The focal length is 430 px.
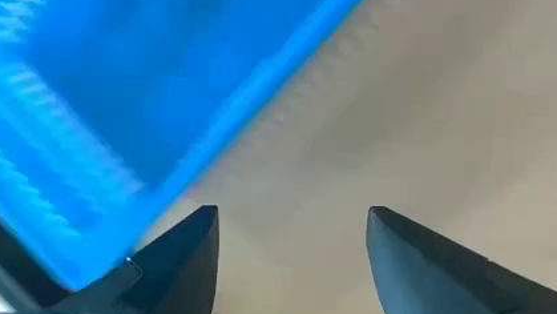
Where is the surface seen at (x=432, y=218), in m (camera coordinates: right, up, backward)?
(0.060, -0.024, -0.172)

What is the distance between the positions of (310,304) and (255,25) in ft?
0.410

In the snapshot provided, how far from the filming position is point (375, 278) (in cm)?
10.1

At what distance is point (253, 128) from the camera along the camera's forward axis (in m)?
0.181

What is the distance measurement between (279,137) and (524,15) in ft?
0.313

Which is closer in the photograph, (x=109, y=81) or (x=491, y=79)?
(x=491, y=79)

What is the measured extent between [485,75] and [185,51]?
0.378 feet

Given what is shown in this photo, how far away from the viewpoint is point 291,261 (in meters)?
0.195

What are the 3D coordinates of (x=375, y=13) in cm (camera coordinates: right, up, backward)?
(3.5, 5.1, -15.5)

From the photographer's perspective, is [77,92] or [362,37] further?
[77,92]

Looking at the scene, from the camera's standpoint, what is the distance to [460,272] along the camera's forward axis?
0.072 metres

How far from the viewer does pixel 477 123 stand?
0.157m

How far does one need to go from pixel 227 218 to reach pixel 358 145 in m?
0.069

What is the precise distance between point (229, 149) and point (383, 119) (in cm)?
6.6

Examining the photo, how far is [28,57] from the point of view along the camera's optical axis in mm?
203

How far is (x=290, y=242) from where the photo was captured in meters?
0.193

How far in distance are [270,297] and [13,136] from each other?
0.136 metres

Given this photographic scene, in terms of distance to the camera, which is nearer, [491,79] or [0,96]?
[491,79]

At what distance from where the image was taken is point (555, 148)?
6.00 inches

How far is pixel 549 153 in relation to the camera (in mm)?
153

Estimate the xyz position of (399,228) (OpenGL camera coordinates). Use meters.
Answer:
(0.025, -0.015, -0.092)
